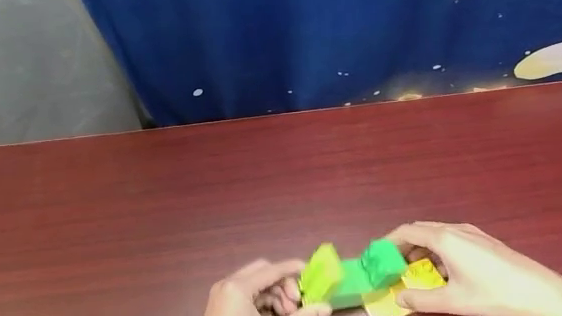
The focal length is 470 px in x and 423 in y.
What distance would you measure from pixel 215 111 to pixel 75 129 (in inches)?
6.83

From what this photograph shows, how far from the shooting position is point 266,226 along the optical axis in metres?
0.499

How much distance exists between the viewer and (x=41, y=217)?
503 millimetres

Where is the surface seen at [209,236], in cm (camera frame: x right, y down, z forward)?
(-7.5, 8.9, 49.1)

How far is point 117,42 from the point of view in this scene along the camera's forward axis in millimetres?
456

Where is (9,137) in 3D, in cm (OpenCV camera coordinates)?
(-33.8, -2.7, 56.7)

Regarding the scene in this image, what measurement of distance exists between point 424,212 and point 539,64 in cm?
25.8

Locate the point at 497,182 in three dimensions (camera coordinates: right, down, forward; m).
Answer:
(0.229, 0.028, 0.521)

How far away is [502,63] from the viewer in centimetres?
57.1

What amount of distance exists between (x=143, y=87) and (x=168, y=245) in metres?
0.196

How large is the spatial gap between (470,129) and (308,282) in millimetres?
302

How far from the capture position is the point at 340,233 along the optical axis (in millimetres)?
496

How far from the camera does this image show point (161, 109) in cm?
56.1

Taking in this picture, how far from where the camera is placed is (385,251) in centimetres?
39.8

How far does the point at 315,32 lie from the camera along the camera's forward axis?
0.485 meters

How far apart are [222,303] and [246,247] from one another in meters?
0.118

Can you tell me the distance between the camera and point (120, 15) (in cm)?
42.8
